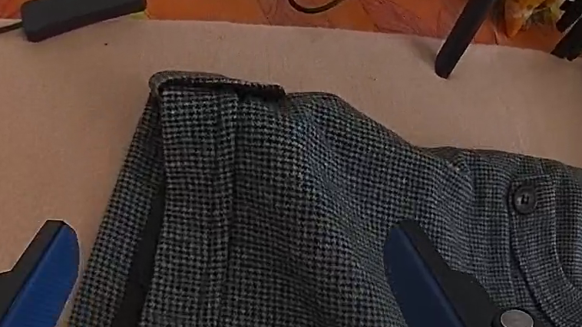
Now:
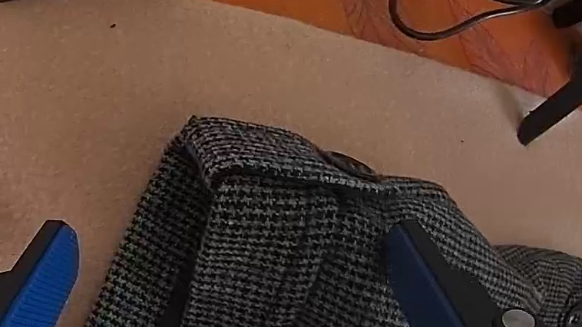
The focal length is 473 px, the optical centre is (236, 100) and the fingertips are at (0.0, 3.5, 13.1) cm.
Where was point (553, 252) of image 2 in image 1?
[491, 151]
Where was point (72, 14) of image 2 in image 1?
[80, 41]
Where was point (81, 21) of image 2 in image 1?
[86, 44]
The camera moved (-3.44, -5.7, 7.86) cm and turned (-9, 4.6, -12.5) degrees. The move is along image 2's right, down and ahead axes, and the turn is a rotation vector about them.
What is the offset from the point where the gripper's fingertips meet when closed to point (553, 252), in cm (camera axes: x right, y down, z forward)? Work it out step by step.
Same point in image 1: (491, 151)
Lens distortion: too large to triangulate
Estimated depth: about 18.4 cm
Right of the camera: about 15.5 cm
Down from the camera: about 7.5 cm
Offset = (right, down, depth) - fingertips = (15.5, 7.5, 18.4) - (0.0, 3.5, 13.1) = (15.5, 4.0, 5.3) cm
Between the fingers? no
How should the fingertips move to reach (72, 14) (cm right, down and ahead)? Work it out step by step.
Same point in image 1: (80, 41)
Lens distortion: small
Corrected for the turn = (80, 41) rotated by (9, -4.6, 12.5) degrees = (56, -79)
Disparity in y = -79 - 14 = -93 px
Pixels from centre = -79 - 100 = -179 px
Depth = (focal length * move down - pixels from centre * move ahead) / disparity = (473 * (-5.7) - (-179) * 7.86) / (-93) = (-2696.1 - (-1406.94)) / (-93) = -1289.16 / (-93) = 13.9 cm
Right of the camera: about -5.1 cm
Down from the camera: about -2.7 cm
Offset = (right, down, depth) - fingertips = (-5.1, -2.7, 13.9) - (0.0, 3.5, 13.1) = (-5.1, -6.2, 0.8) cm
Between the fingers? no
